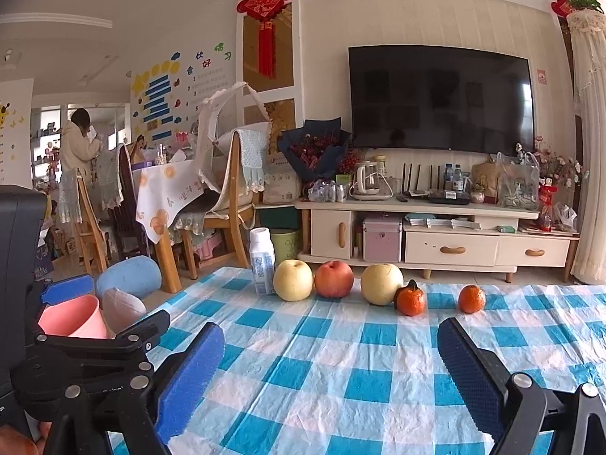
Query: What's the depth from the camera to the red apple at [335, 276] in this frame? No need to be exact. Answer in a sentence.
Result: The red apple at [335, 276] has a depth from the camera of 51 centimeters.
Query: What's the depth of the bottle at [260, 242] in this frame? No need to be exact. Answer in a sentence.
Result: The bottle at [260, 242] has a depth from the camera of 52 centimeters.
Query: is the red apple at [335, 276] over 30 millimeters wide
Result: yes
